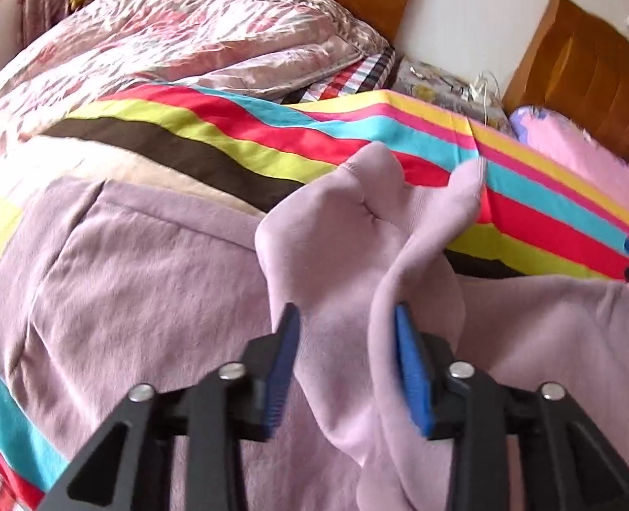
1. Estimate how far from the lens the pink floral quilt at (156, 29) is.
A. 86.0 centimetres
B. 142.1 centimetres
A
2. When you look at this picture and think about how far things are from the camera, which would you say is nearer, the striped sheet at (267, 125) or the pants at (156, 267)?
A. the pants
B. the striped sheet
A
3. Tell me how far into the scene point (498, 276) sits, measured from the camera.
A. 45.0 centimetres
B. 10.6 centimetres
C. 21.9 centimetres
C
